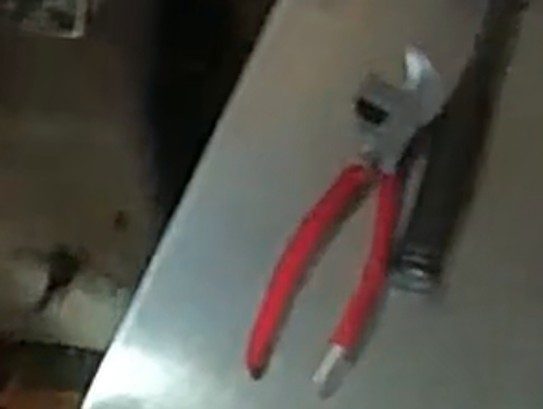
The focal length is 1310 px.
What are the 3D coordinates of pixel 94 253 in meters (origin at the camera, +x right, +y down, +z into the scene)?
(-0.157, 0.044, 1.186)

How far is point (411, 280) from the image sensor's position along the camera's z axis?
0.649 meters

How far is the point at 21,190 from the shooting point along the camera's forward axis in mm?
1113

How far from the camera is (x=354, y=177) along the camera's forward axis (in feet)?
2.209

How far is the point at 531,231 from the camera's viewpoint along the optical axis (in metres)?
0.662

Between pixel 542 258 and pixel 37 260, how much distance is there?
68.4cm

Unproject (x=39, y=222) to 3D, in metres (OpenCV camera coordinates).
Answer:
(-0.200, 0.015, 1.153)

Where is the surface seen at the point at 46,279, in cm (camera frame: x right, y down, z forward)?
(-21.1, 7.0, 125.3)

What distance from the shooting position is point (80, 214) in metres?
1.111

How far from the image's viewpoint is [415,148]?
0.680 metres

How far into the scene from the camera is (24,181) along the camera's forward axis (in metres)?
1.095

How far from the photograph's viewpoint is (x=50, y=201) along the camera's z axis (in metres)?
1.120

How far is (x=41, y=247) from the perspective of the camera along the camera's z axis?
1.202 m
